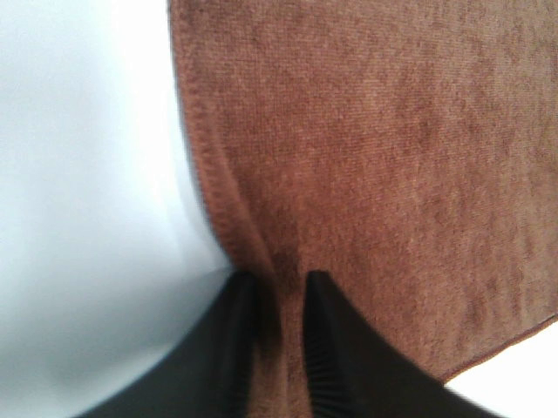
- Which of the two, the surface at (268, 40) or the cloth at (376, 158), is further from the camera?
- The cloth at (376, 158).
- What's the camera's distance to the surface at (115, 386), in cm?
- ~10.7 centimeters.
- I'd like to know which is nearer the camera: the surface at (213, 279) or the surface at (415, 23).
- The surface at (213, 279).
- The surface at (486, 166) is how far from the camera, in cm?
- ~20.0 centimeters.
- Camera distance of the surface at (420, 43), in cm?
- ~16.9 centimeters.
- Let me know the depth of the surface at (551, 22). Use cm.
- ~23.1 centimeters.
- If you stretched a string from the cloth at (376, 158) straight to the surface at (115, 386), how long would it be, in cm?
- ~10.9 centimeters.
